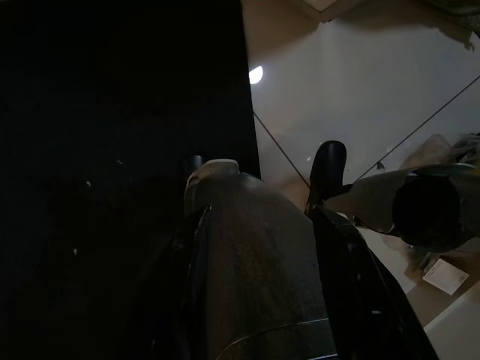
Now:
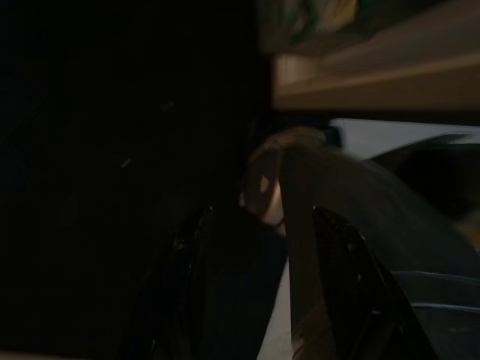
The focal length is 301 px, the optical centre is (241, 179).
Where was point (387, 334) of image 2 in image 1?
on the gripper
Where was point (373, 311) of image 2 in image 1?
on the gripper
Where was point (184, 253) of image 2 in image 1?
on the gripper
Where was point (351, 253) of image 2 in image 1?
on the gripper
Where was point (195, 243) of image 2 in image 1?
on the gripper
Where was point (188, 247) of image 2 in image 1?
on the gripper
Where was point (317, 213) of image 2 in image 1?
on the gripper
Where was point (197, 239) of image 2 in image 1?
on the gripper
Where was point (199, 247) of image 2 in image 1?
on the gripper
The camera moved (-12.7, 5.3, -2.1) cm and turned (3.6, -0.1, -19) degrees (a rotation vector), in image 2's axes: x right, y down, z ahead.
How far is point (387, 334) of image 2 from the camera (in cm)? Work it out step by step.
In image 1: it moves with the camera, so can't triangulate
Depth ≈ 6.7 cm
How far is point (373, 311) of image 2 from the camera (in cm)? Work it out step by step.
In image 1: it moves with the camera, so can't triangulate
Depth ≈ 6.9 cm
